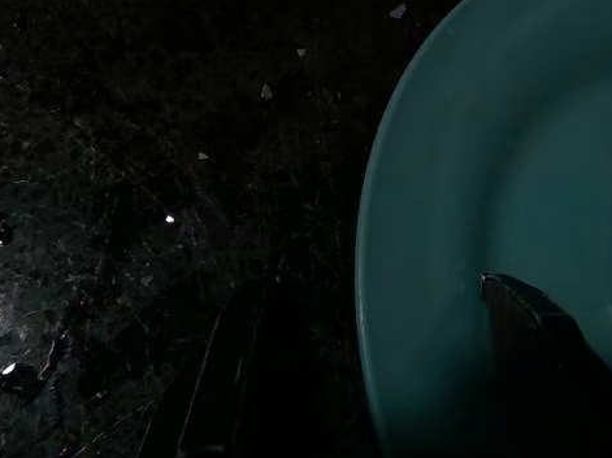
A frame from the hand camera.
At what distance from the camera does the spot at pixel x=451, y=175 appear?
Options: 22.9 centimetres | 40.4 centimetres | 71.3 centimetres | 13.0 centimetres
13.0 centimetres
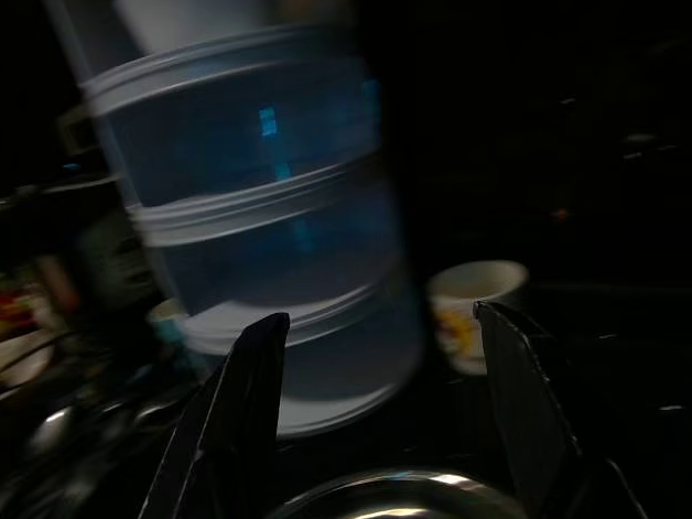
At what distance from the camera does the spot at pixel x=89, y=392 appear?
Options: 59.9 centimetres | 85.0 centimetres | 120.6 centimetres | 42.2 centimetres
59.9 centimetres
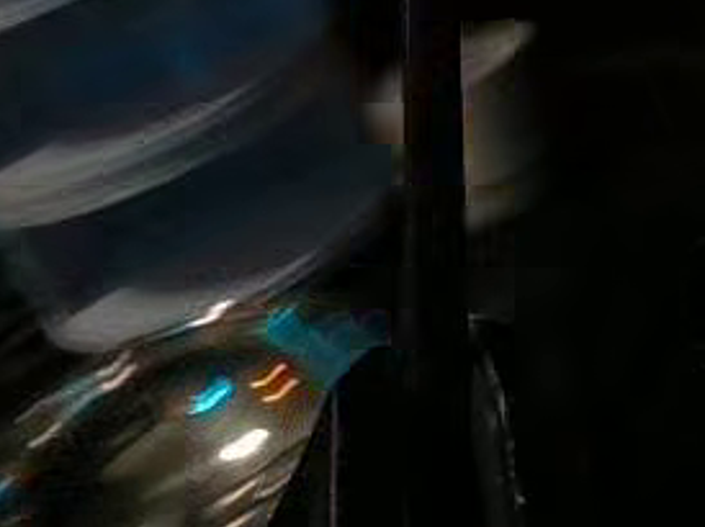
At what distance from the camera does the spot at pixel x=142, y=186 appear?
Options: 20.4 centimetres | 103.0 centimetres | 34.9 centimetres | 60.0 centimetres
60.0 centimetres
